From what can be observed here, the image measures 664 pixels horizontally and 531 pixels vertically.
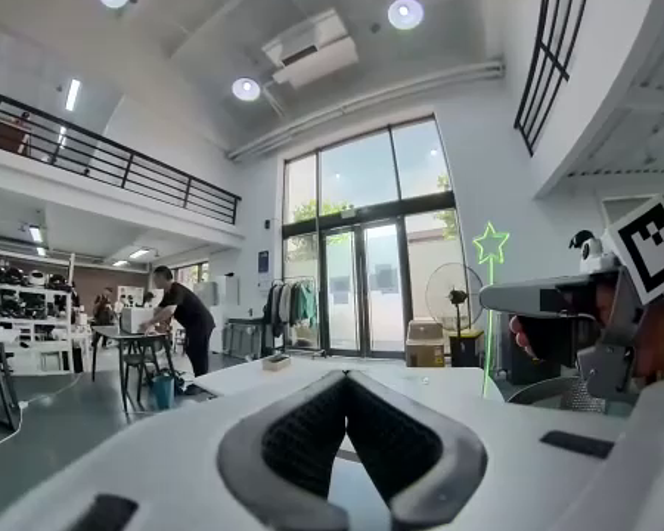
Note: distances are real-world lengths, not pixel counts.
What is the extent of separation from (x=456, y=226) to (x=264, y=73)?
17.628 feet

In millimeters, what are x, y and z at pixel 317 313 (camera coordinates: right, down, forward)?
(-282, 958, 4383)

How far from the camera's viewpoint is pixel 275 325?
4233 millimetres

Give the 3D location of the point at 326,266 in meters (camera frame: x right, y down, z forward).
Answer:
(-0.107, 0.015, 4.570)

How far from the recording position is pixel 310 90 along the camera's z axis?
4.47m

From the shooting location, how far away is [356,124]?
4276mm

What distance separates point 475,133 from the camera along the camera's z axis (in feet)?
10.42

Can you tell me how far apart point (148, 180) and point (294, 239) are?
130.72 inches

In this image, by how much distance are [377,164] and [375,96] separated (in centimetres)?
140.6

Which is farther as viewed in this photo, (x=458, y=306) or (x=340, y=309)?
(x=340, y=309)

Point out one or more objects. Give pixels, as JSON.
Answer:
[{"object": "star stick", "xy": [489, 245]}]

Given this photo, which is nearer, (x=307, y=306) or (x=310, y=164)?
(x=307, y=306)

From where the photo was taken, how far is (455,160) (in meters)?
3.33

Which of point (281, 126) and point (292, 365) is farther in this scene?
point (281, 126)

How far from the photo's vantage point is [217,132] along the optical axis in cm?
497.2

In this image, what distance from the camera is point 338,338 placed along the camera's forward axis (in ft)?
13.99

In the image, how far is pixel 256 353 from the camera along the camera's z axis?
4.05 metres

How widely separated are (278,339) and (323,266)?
187.1 centimetres
